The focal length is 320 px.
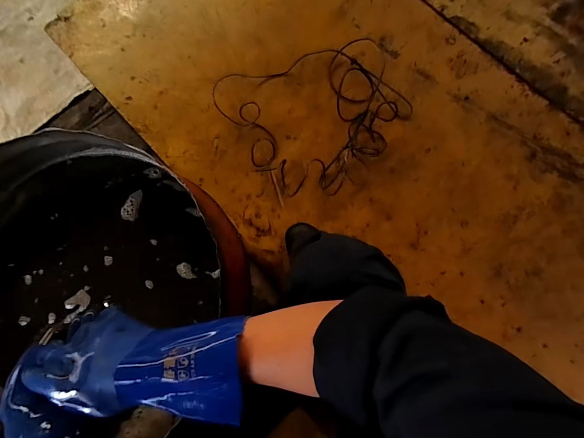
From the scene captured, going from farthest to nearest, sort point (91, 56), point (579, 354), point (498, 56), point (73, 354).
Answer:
point (91, 56)
point (498, 56)
point (579, 354)
point (73, 354)

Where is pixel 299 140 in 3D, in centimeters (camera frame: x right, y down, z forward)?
(2.2, -21.9, 88.2)

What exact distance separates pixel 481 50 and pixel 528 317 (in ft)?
2.343

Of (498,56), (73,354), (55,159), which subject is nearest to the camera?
(73,354)

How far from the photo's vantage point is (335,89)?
87.8cm

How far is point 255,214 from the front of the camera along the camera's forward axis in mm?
868

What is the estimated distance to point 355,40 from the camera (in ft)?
2.945

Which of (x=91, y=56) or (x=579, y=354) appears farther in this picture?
(x=91, y=56)

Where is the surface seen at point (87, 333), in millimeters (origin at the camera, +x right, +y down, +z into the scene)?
(-211, 118, 329)

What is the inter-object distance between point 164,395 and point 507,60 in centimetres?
107.8

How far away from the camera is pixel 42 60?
101.5 centimetres

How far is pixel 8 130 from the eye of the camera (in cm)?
97.0

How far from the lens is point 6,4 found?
105.2 centimetres

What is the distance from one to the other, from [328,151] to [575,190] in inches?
25.33

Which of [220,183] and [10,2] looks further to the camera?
[10,2]

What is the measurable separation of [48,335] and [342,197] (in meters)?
0.650

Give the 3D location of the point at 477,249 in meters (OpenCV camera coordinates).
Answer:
(0.467, 0.077, 0.801)

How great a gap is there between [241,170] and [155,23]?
55.8cm

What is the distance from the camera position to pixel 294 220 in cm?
85.1

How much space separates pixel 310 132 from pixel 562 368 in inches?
33.21

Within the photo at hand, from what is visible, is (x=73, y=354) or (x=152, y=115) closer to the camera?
(x=73, y=354)

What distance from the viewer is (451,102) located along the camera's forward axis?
858 mm

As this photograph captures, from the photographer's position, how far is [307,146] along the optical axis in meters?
0.875
